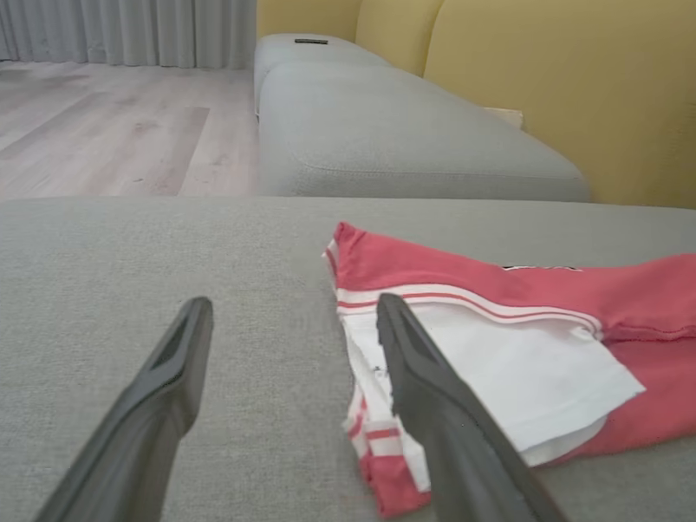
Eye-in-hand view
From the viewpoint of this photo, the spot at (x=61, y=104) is 2.1 m away.
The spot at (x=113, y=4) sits 3.0 m from the camera.
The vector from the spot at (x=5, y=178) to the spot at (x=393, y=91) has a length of 1.3 m.
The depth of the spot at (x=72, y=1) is 3.0 m.
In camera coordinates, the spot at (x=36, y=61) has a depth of 3.1 m.
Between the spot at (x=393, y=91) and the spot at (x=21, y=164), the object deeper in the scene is the spot at (x=21, y=164).
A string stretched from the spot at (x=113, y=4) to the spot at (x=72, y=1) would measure 0.3 m.
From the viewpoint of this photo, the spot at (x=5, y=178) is 1.3 m away.
